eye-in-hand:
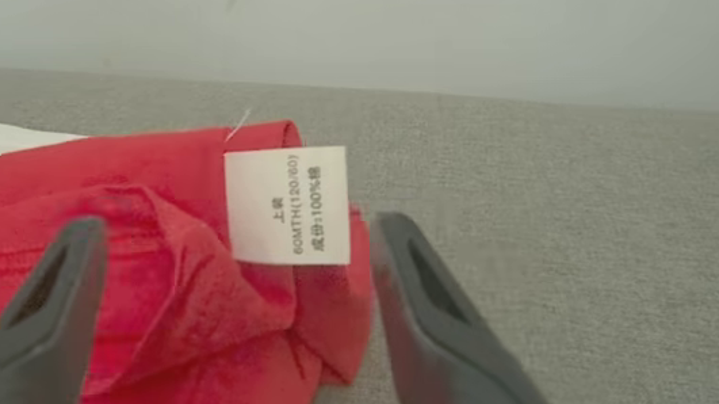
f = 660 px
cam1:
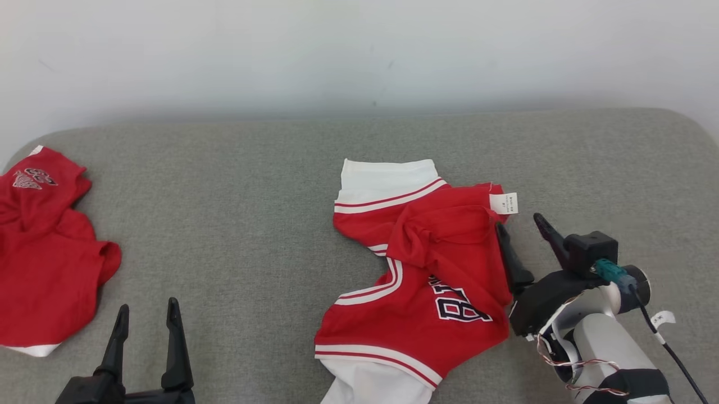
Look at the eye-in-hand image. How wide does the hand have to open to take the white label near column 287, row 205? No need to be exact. about 0.03 metres
